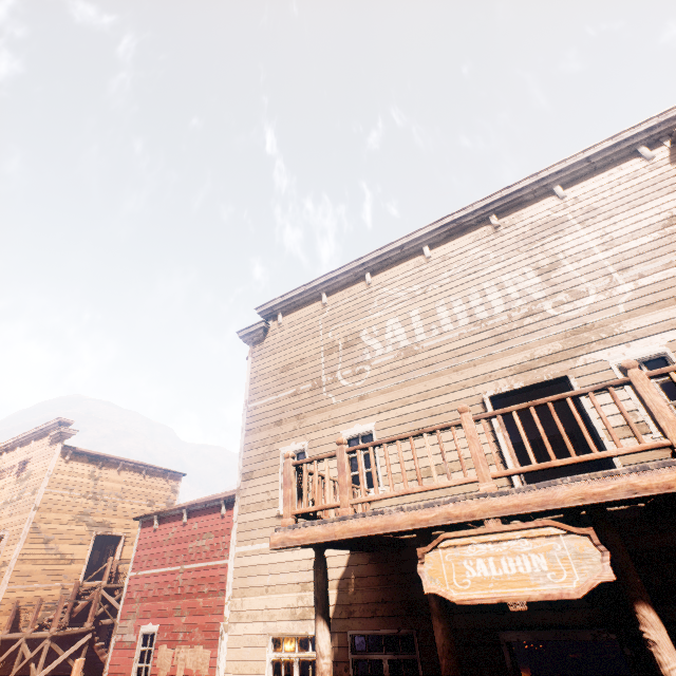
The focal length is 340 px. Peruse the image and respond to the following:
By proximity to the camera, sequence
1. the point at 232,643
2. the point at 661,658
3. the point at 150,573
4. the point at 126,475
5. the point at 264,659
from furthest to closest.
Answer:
the point at 126,475 → the point at 150,573 → the point at 232,643 → the point at 264,659 → the point at 661,658

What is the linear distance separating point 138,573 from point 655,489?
17.5 m

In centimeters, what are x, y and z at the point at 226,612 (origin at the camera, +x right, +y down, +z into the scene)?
(-267, 656, 809)

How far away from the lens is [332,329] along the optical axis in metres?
10.9

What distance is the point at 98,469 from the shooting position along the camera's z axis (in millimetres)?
19594

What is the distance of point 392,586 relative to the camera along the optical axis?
6.67 m

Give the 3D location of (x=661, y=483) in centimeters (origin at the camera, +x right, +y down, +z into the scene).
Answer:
(302, 135, 315)

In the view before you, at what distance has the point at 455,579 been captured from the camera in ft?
11.8

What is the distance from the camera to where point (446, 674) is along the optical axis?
12.0 ft

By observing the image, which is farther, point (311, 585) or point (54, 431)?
point (54, 431)

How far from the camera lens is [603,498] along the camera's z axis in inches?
130

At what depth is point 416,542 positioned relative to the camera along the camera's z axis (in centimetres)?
682

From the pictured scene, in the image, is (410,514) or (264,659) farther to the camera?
(264,659)

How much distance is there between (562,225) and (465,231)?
7.99 feet

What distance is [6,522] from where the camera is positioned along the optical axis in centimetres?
1717

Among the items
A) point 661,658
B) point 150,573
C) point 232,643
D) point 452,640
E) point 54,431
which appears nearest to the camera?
point 661,658

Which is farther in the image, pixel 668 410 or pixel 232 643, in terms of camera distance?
pixel 232 643

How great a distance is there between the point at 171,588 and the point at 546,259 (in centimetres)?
1668

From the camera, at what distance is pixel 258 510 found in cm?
902

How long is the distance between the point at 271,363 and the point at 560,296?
27.8ft

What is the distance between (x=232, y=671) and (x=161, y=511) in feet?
29.2

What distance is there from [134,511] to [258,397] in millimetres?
16034

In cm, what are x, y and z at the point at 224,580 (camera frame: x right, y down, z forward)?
(-395, 844, 1177)
